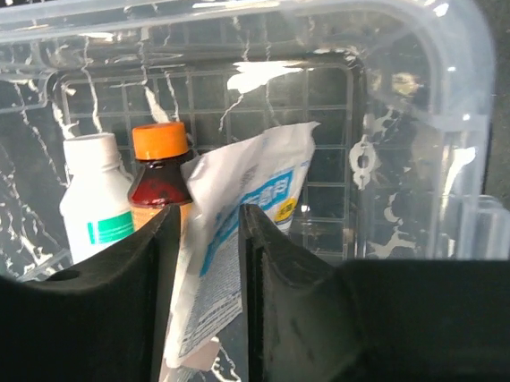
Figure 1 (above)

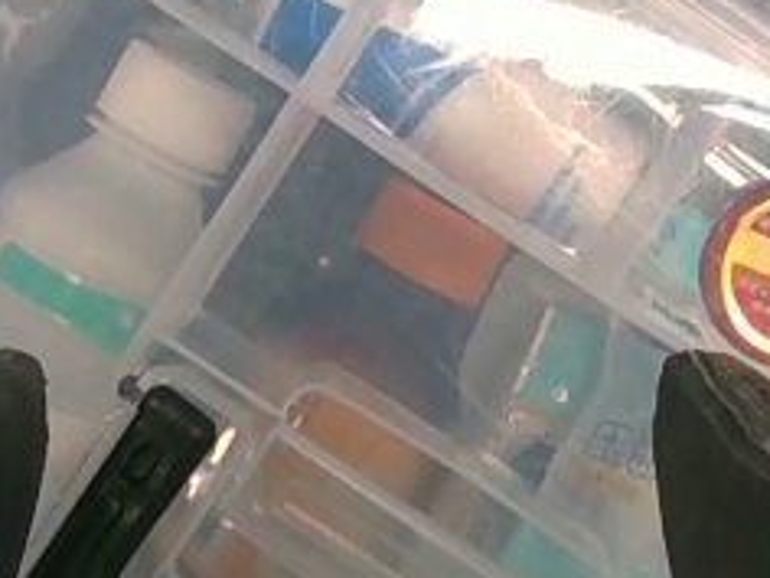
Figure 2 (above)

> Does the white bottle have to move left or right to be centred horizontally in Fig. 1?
right
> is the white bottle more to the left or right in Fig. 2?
left
